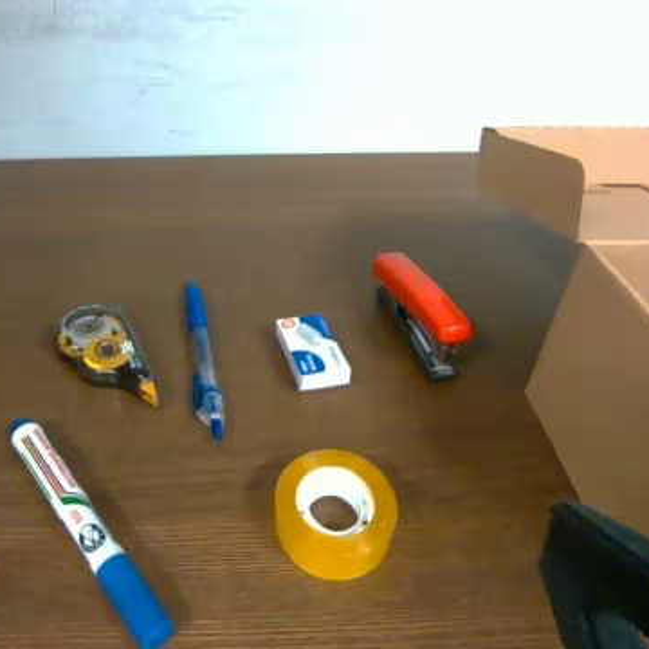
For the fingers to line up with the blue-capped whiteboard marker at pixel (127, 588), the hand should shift 5.5 centimetres left.
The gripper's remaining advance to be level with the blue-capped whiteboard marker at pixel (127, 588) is 9.3 centimetres.
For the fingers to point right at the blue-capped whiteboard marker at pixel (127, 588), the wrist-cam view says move down.
